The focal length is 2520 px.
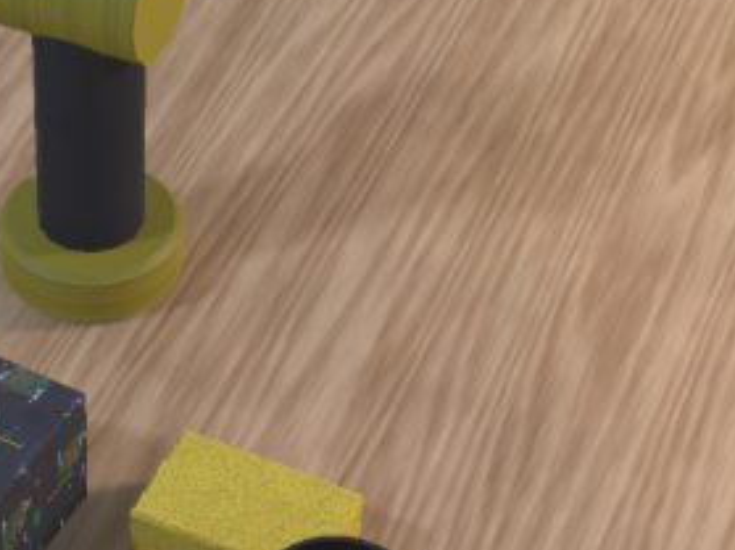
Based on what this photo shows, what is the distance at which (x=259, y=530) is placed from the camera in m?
1.187

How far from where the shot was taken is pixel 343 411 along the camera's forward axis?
4.251 ft

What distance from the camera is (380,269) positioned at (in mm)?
1374

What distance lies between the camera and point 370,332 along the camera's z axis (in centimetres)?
133.8

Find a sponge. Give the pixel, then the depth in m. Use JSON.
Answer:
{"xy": [230, 514], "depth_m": 1.193}

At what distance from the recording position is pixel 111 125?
1.262 metres

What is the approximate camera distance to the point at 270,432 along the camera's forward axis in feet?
4.205
